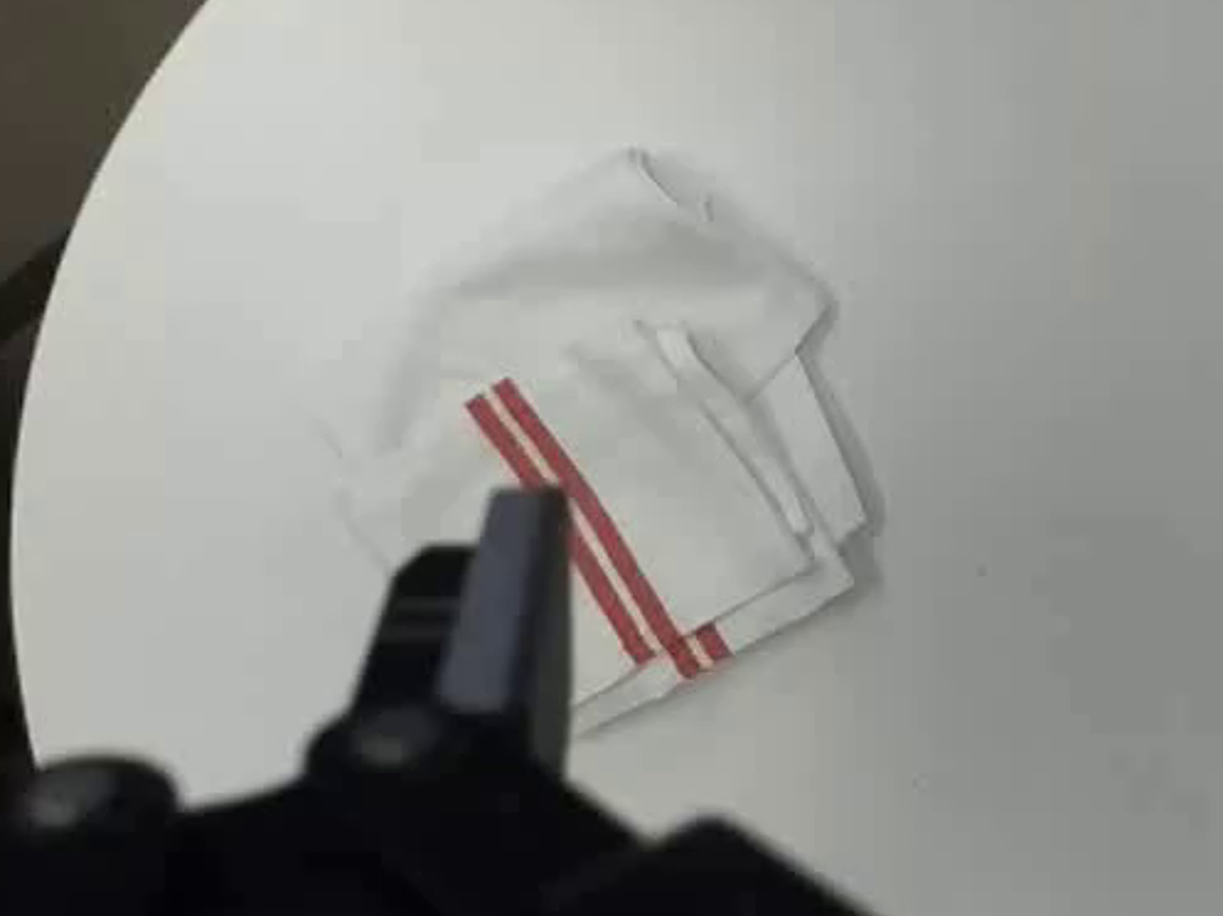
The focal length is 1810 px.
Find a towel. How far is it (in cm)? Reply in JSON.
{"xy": [668, 456], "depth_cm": 79.5}
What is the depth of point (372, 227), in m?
0.81
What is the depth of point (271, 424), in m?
0.84
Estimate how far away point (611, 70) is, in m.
0.77
